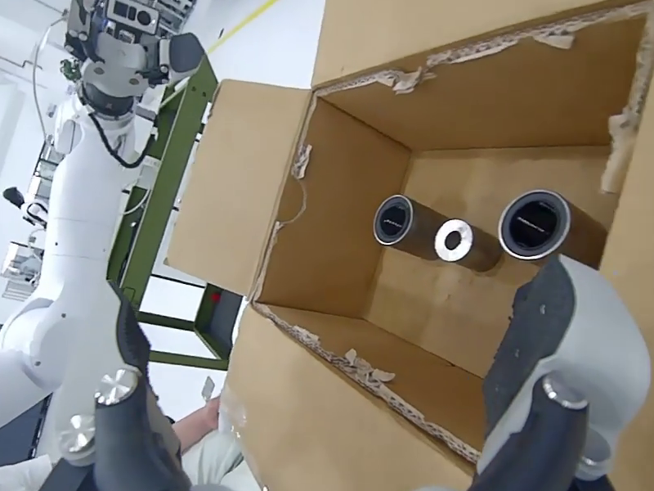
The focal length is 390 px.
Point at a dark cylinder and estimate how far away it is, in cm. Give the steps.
Location: (414, 222)
Endpoints: (402, 250), (418, 203)
Span in pixels = sqrt((418 - 402)**2 + (250 - 203)**2) = 50 px
True span ~ 4.7 cm
Distance from the camera = focal length * true span / span in pixels = 390 * 4.7 / 50 = 36.7 cm
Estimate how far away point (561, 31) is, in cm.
19.5
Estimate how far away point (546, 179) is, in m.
0.34
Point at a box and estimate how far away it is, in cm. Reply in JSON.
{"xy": [459, 99], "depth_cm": 31.0}
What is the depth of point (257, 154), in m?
0.41
